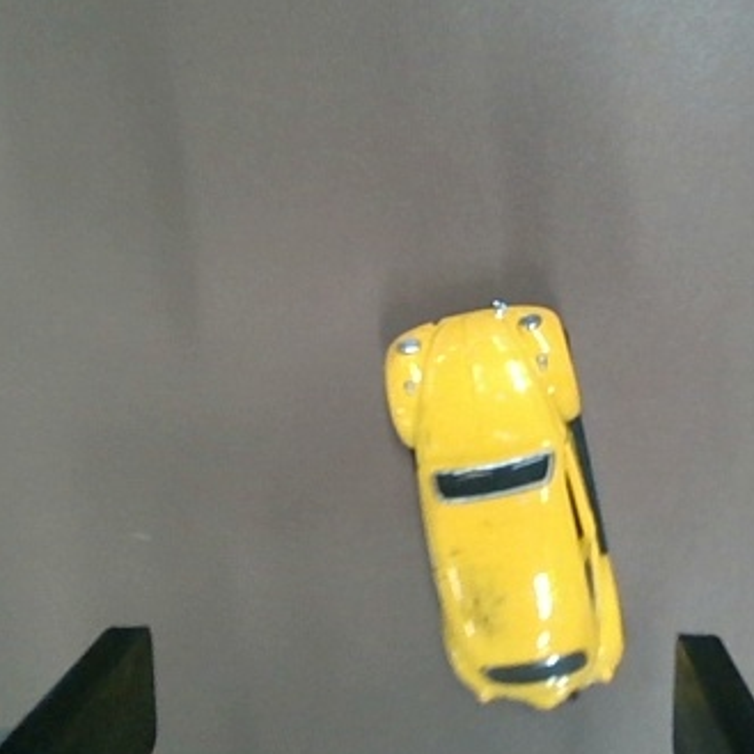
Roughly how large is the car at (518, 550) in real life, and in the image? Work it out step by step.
Actual size ≈ 10.1 cm
Edge pixels: (464, 315), (555, 708)
Size in the image = √((555 - 464)² + (708 - 315)²) = 403 px
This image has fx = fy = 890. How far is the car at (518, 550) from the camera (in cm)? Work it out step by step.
Depth = focal length · actual size / size in the image = 890 · 10.1 / 403 = 22.3 cm
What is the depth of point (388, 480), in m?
0.242
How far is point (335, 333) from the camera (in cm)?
23.8
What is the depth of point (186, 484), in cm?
24.5
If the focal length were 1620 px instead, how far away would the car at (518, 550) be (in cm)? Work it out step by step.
Depth = focal length · actual size / size in the image = 1620 · 10.1 / 403 = 40.6 cm
